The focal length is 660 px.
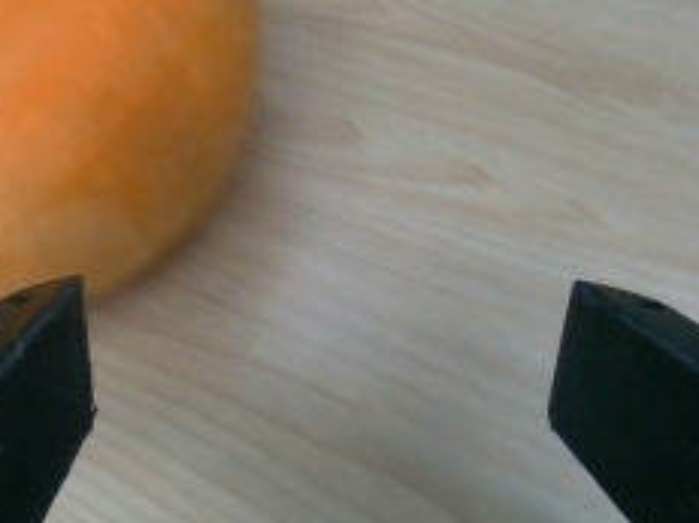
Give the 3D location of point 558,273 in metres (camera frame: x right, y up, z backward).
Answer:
(0.067, -0.004, -0.226)

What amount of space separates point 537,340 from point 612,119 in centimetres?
9.3

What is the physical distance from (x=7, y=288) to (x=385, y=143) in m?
0.142

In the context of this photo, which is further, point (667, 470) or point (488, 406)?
point (488, 406)

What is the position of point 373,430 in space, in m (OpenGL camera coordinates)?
(0.007, -0.052, -0.201)

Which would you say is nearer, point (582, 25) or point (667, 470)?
point (667, 470)

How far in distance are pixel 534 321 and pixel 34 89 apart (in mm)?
162

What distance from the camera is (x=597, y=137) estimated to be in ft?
0.826

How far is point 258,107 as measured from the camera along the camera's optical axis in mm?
257

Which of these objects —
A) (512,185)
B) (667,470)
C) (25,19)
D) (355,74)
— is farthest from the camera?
(355,74)

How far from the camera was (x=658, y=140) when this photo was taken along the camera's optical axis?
0.252 meters

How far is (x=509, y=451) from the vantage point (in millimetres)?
200

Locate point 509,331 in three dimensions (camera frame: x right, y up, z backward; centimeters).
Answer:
(5.0, -2.2, -21.7)

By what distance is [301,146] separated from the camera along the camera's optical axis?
0.249m

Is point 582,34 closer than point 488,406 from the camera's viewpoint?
No

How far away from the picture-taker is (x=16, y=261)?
6.62 inches

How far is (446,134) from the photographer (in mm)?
252

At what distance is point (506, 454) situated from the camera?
199 mm

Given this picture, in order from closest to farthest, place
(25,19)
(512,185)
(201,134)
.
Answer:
(25,19), (201,134), (512,185)

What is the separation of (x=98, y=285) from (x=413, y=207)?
11.1 cm

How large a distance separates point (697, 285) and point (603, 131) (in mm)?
64

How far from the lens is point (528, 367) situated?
0.212m

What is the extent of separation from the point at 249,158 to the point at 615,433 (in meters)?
0.182
